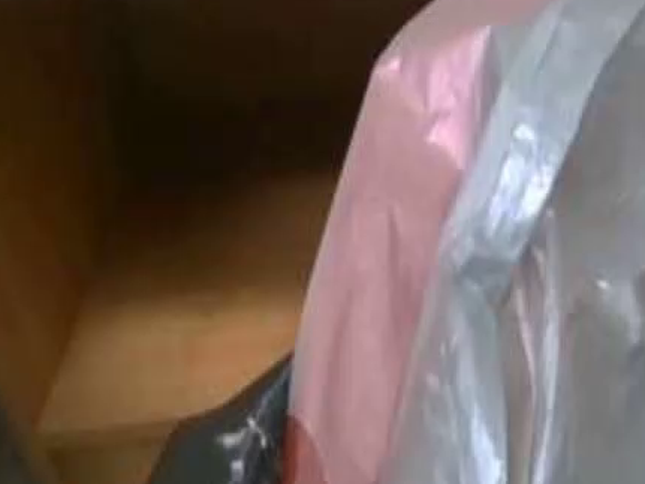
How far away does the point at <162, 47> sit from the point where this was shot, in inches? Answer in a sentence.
The distance between the lens and the point at <162, 47> is 25.8 in.

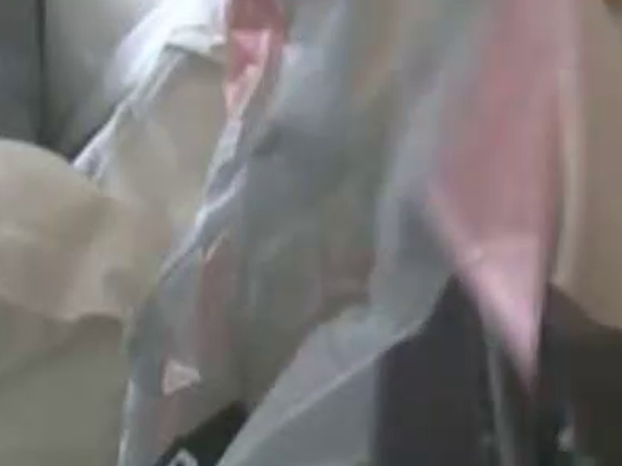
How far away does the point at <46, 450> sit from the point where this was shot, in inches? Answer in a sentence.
The distance between the lens and the point at <46, 450> is 21.2 in.

